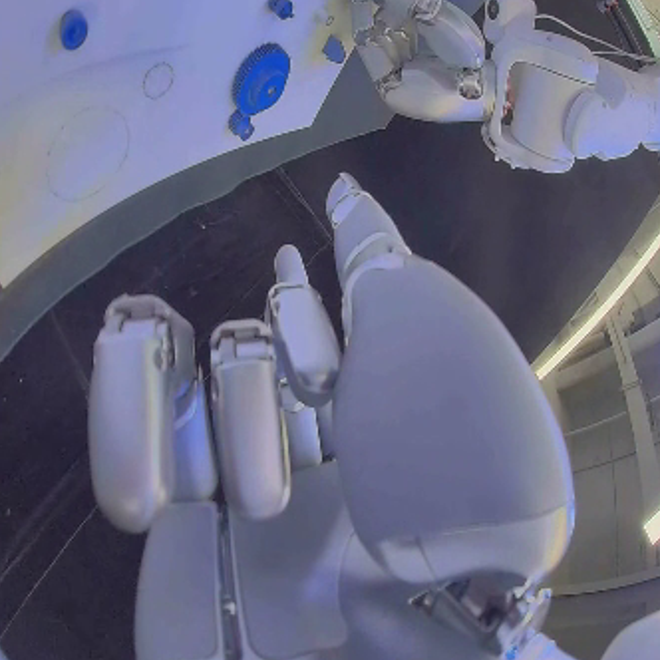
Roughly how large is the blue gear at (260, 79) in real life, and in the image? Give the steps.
Actual size: about 5.5 cm
Edge pixels: (249, 113), (272, 43)
Size in pixels = sqrt((272 - 249)^2 + (113 - 43)^2) = 74 px
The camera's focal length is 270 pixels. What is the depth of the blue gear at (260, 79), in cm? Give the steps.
Depth = focal length * actual size / size in pixels = 270 * 5.5 / 74 = 20.1 cm
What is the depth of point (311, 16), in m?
0.193
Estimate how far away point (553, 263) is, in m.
0.951
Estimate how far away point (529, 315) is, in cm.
104.6
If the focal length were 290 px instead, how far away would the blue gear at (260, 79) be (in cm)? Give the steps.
Depth = focal length * actual size / size in pixels = 290 * 5.5 / 74 = 21.6 cm
